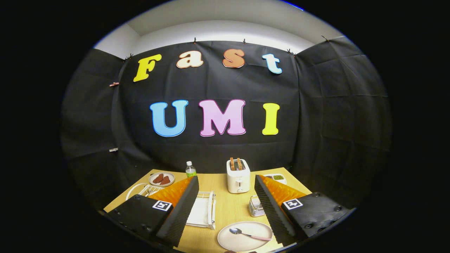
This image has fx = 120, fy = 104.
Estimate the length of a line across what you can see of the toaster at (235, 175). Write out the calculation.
Physical size ≈ 12.1 cm
Edge pixels: (226, 176), (250, 174)
Apparent size = √((250 − 226)² + (176 − 174)²) = 24 px
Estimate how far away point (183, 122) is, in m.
0.802
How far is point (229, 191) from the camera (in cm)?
56.8
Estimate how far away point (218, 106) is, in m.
0.827
